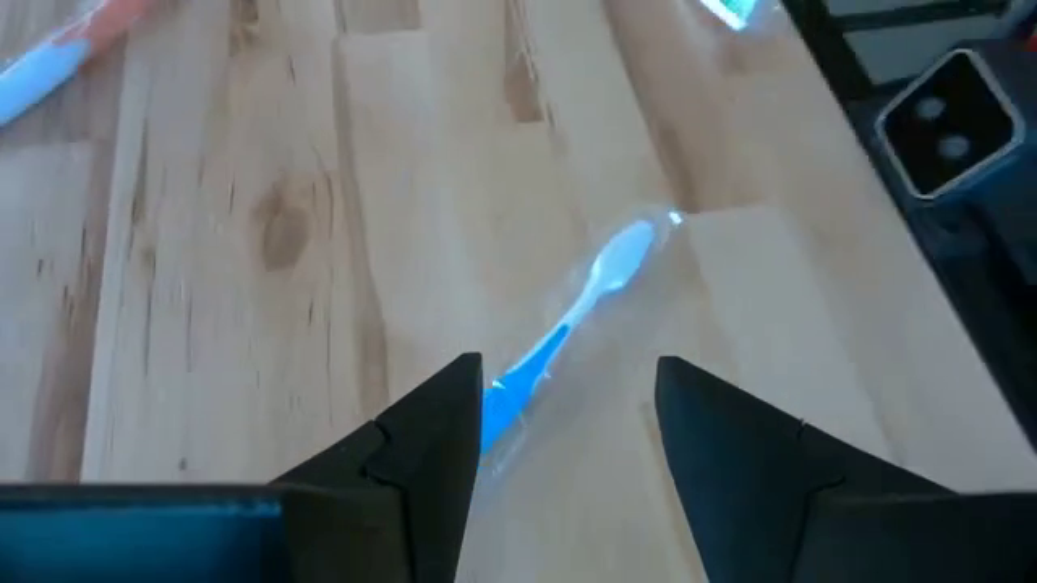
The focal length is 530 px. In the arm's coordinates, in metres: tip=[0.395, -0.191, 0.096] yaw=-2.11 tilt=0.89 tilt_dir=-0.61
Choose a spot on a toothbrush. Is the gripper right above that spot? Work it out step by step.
Toothbrush: at (621, 258)
Spot straight below the gripper: (534, 469)
Error right in the image ≈ 0.030 m
Error up in the image ≈ 0.069 m
Image right, in the arm's axes = (cos(yaw), sin(yaw)) = (cos(-2.11), sin(-2.11)) = (-0.513, -0.858)
Image up, in the arm's axes = (-sin(yaw), cos(yaw)) = (0.858, -0.513)
Move = error right * image right + error up * image up = 0.030 * (-0.513, -0.858) + 0.069 * (0.858, -0.513) = (0.044, -0.061) m
Goal = tip + move = (0.395, -0.191) + (0.044, -0.061) = (0.439, -0.252) m
Length of the move = sqrt(0.044^2 + (-0.061)^2) = 0.075 m
Lined up (within 0.02 m)? 0.075 >= 0.02, so no
